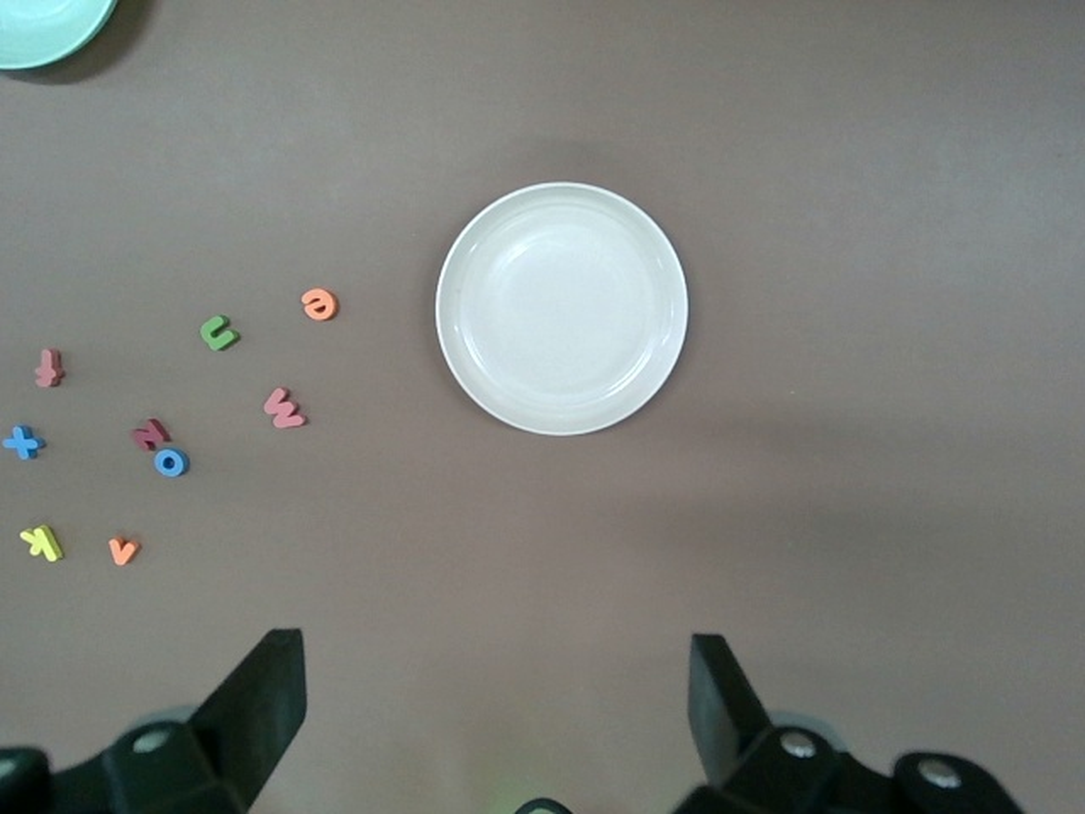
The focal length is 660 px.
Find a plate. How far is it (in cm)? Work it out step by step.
Pixel: (563, 306)
Edges: (436, 309), (687, 309)
Span in pixels = 687 - 436 = 251 px
Physical span: about 19.9 cm
Distance = focal length * physical span / span in pixels = 660 * 19.9 / 251 = 52.3 cm
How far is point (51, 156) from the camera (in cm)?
52.5
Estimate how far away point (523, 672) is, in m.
0.615
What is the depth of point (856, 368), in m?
0.548
